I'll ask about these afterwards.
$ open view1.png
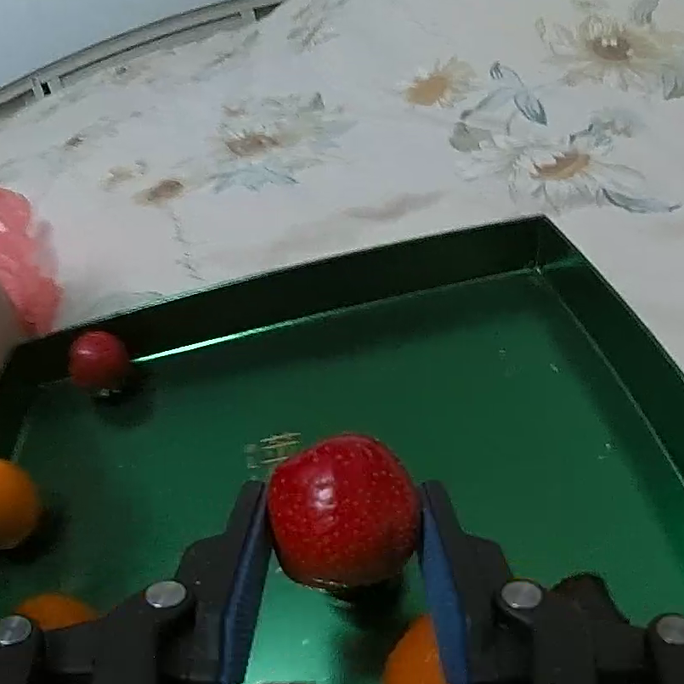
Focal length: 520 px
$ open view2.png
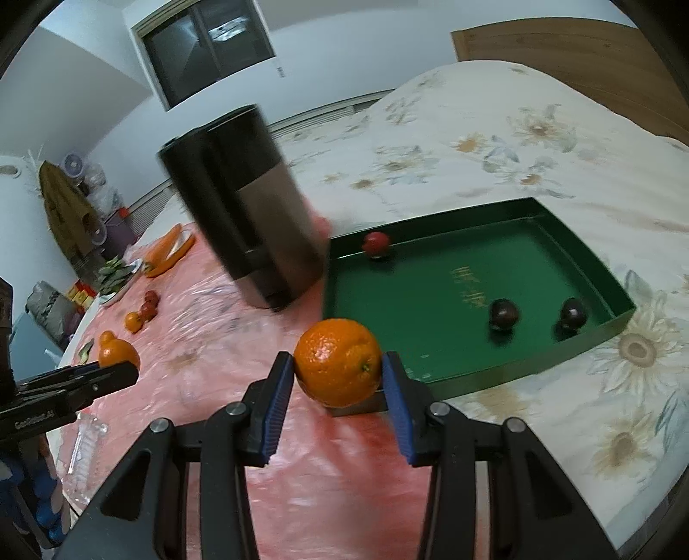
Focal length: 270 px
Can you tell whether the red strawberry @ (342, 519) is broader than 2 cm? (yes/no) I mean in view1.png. yes
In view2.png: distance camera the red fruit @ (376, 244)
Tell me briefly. Around 31.0 cm.
